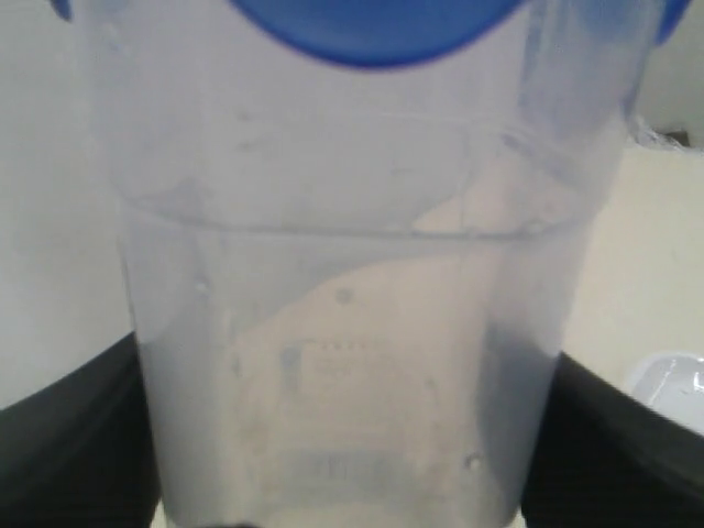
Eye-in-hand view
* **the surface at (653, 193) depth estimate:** 25.0 in
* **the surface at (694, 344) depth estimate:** 14.4 in
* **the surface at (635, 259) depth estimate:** 19.1 in
